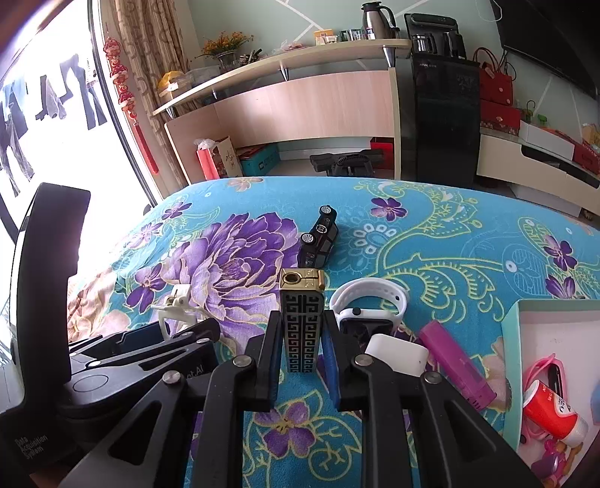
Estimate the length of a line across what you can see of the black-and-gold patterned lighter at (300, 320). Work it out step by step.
True size ≈ 1.8 cm
Opposite edges: (282, 320), (321, 320)
Size in pixels = 321 − 282 = 39 px
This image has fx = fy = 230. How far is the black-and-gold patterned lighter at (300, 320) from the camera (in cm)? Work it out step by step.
Distance = focal length × true size / size in pixels = 230 × 1.8 / 39 = 10.6 cm
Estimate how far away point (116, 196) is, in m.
1.253
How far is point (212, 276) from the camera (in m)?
0.239
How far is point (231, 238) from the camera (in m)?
0.284
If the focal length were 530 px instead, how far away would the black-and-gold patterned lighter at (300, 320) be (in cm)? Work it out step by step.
Distance = focal length × true size / size in pixels = 530 × 1.8 / 39 = 24.5 cm
